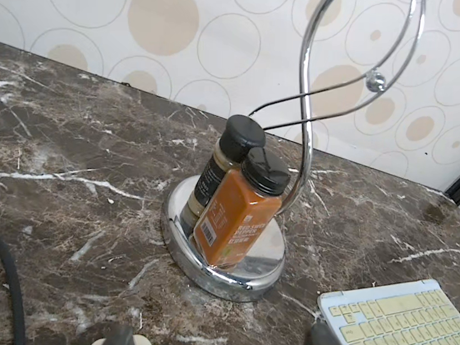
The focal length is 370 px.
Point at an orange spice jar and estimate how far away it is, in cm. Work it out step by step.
Location: (246, 202)
Endpoints: (209, 263), (274, 154)
Apparent span = √((274 - 209)² + (263 - 154)²) = 127 px
Physical span ≈ 11.2 cm
Distance = focal length × physical span / apparent span = 370 × 11.2 / 127 = 32.6 cm
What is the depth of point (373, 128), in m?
0.749
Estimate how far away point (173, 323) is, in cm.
31.7
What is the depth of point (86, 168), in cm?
40.2
